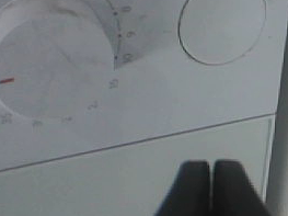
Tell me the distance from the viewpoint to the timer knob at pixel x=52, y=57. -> ~16.7 centimetres
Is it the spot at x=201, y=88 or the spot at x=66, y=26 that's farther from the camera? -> the spot at x=201, y=88
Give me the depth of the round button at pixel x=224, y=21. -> ~19.8 centimetres
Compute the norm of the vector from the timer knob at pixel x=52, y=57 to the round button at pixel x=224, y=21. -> ~6.6 centimetres
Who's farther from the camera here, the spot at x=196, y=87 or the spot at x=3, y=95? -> the spot at x=196, y=87
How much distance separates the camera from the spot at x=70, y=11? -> ~16.4 centimetres
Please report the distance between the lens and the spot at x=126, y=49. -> ~19.1 centimetres
